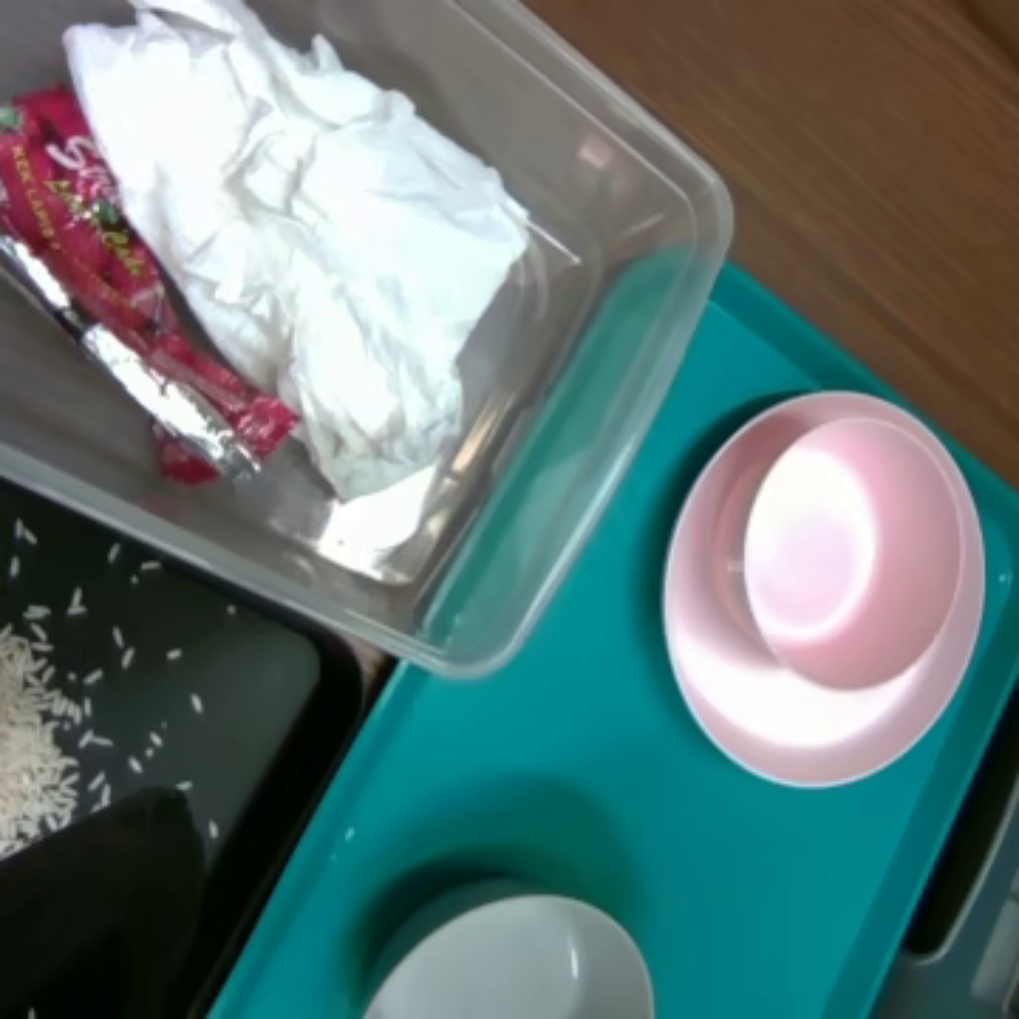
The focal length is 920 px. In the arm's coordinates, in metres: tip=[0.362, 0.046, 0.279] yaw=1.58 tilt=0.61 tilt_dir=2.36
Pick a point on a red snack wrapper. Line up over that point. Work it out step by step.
Red snack wrapper: at (12, 154)
Going straight down, the gripper lands at: (328, 591)
Error right in the image ~ -0.087 m
Error up in the image ~ 0.132 m
Image right, in the arm's axes = (cos(yaw), sin(yaw)) = (cos(1.58), sin(1.58)) = (-0.009, 1.000)
Image up, in the arm's axes = (-sin(yaw), cos(yaw)) = (-1.000, -0.009)
Move = error right * image right + error up * image up = -0.087 * (-0.009, 1.000) + 0.132 * (-1.000, -0.009) = (-0.131, -0.088) m
Goal = tip + move = (0.362, 0.046) + (-0.131, -0.088) = (0.231, -0.042) m
Length of the move = sqrt((-0.131)**2 + (-0.088)**2) = 0.158 m
Lined up already (within 0.02 m)? 0.158 >= 0.02, so no
